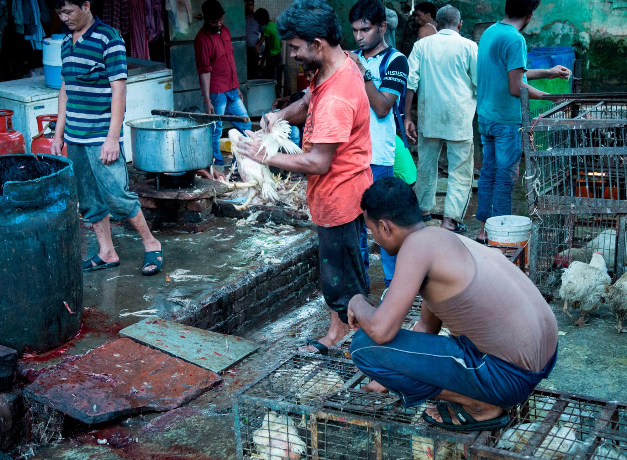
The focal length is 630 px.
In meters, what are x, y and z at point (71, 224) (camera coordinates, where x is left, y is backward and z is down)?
(1.60, -4.17, -0.03)

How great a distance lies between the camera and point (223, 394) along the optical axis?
388 cm

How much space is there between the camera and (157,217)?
6.75 meters

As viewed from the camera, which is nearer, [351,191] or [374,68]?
[351,191]

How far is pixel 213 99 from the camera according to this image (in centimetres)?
891

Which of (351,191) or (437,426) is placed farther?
(351,191)

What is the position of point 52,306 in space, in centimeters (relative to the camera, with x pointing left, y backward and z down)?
(169, -409, 50)

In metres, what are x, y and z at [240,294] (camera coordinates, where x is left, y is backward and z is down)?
(0.61, -5.29, 0.54)

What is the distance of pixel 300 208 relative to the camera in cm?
699

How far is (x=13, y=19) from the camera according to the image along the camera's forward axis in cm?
788

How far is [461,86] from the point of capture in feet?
21.9

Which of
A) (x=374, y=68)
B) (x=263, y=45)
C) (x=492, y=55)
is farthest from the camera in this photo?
(x=263, y=45)

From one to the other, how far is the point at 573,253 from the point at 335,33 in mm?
3049

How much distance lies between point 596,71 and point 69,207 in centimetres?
906

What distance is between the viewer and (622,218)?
15.7ft

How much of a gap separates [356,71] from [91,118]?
2.44 metres

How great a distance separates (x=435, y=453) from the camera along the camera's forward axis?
9.04 feet

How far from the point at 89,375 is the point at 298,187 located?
166 inches

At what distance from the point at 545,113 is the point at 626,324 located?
5.71 feet

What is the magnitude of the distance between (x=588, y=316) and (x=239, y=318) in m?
2.80

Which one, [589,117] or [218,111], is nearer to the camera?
[589,117]

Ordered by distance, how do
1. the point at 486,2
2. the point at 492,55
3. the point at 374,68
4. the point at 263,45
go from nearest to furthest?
the point at 374,68, the point at 492,55, the point at 486,2, the point at 263,45

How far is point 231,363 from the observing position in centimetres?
423
